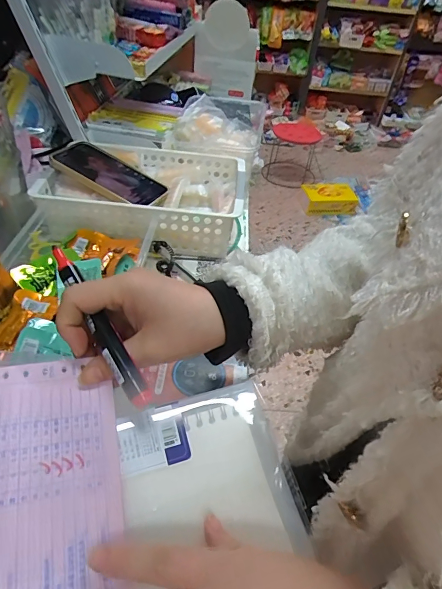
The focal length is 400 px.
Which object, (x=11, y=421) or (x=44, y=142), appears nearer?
(x=11, y=421)

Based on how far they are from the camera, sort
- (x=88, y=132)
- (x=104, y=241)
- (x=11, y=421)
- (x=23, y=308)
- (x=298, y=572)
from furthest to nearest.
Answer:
(x=88, y=132) → (x=104, y=241) → (x=23, y=308) → (x=11, y=421) → (x=298, y=572)

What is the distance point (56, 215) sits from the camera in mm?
488

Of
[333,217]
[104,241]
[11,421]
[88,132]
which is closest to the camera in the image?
[11,421]

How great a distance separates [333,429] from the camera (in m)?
0.26

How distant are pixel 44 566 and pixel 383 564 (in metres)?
0.19

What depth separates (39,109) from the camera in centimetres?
61.8

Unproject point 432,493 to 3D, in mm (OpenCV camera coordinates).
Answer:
(92, 86, 171)

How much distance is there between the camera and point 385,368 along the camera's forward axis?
0.690ft

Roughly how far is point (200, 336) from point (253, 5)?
2.73 metres

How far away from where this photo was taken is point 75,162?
51.7 centimetres

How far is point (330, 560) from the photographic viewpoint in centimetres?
25.7

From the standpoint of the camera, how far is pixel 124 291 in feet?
0.84

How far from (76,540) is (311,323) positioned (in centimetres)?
20.8

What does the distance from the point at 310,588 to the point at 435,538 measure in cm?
6.7

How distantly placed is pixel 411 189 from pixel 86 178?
16.21 inches

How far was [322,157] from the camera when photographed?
2.73 m

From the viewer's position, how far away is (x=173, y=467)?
26.9 cm

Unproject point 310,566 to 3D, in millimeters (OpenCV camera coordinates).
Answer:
(47, 142, 207)

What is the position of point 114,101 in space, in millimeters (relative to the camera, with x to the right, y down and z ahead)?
(-178, -323, 661)

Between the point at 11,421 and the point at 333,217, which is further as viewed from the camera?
the point at 333,217

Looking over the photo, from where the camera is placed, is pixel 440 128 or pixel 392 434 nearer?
pixel 392 434

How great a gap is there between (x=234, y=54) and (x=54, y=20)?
426mm
